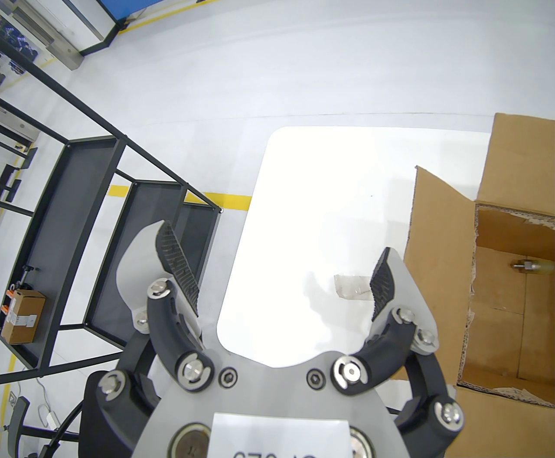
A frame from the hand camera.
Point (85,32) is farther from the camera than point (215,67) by 0.6 m.
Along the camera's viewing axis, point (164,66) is 2.0 m out.
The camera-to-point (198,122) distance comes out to 1.6 m.
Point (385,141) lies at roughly 0.5 m from the camera.
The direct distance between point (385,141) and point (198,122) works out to 1.5 m.
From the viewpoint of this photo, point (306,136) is 0.6 m away.
